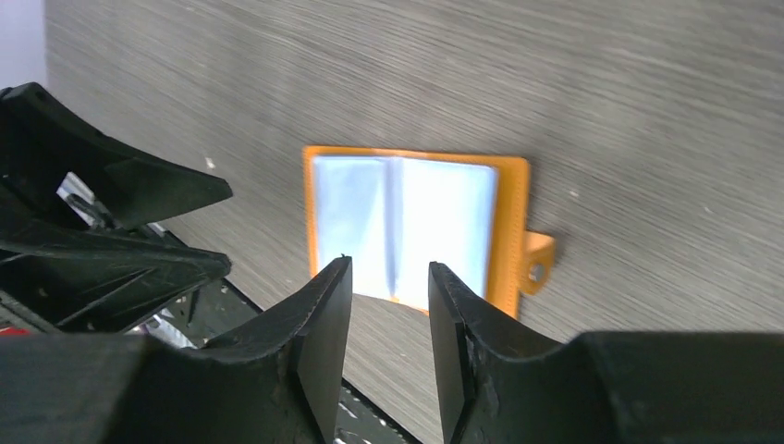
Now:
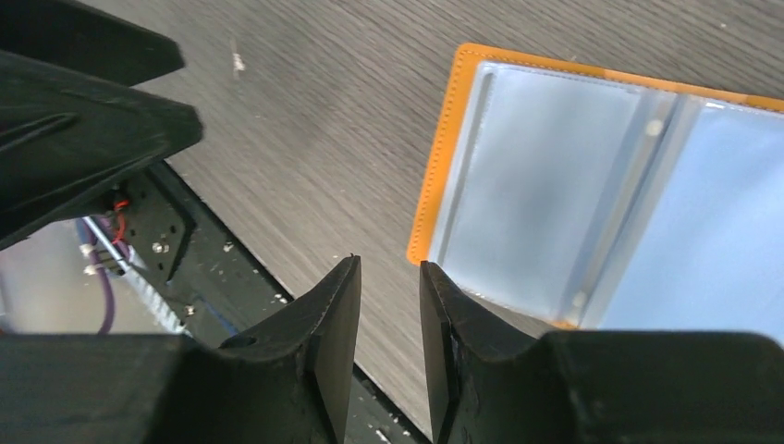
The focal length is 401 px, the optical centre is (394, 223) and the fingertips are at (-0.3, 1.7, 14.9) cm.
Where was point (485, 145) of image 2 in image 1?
[326, 201]
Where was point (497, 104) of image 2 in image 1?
[324, 179]
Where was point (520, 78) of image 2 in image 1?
[332, 162]
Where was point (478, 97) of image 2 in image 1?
[316, 176]
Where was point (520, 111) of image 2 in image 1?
[336, 181]
